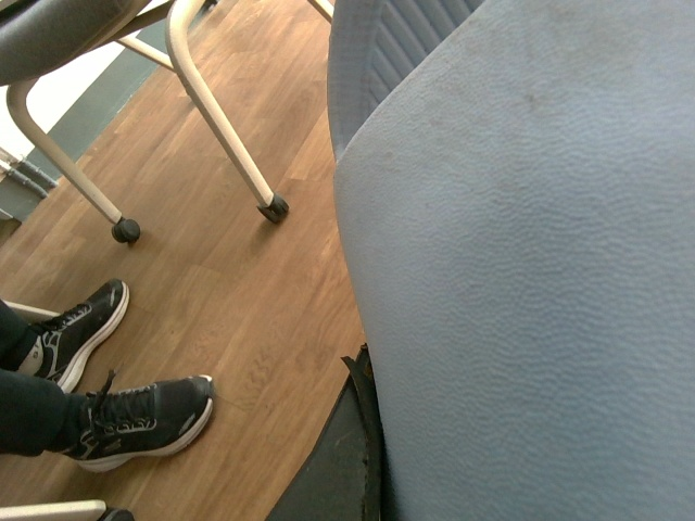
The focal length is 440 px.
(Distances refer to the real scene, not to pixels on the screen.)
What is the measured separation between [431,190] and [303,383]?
0.635 metres

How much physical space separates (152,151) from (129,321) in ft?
2.085

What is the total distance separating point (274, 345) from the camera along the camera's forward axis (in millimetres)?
718

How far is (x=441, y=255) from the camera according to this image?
62 millimetres

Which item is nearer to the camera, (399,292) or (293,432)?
(399,292)

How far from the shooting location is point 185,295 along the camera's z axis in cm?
87.5

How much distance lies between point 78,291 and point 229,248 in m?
0.455

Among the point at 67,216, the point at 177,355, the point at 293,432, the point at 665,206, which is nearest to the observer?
the point at 665,206

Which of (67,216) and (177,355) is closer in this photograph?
(177,355)

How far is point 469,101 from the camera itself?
62 millimetres

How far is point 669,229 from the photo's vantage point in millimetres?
55

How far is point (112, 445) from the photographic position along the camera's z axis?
64.7 cm

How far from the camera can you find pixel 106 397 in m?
0.655

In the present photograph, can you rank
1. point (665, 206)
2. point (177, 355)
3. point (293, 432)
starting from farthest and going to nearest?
point (177, 355) > point (293, 432) > point (665, 206)

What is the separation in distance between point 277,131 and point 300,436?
2.345ft

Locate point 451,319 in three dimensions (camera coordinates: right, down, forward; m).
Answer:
(0.015, 0.007, 0.061)

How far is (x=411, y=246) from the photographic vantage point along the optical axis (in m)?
0.065

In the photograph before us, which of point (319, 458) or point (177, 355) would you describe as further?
point (177, 355)

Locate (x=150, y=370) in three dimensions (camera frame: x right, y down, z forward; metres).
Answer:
(-0.369, 0.195, 0.808)

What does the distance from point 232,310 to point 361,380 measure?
75.7 cm

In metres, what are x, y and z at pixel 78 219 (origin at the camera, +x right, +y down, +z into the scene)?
(-0.793, -0.139, 1.270)

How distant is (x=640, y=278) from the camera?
0.056m

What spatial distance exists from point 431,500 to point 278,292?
0.721 m
